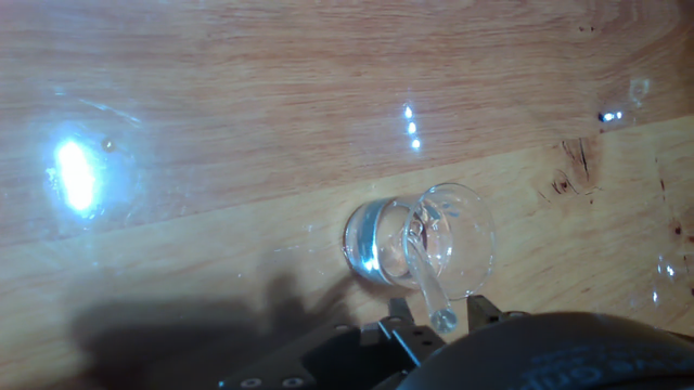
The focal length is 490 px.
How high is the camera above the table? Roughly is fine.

33 cm

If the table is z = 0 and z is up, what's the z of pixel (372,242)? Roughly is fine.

3 cm

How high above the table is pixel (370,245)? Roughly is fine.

3 cm

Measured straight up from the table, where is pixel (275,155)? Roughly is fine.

0 cm

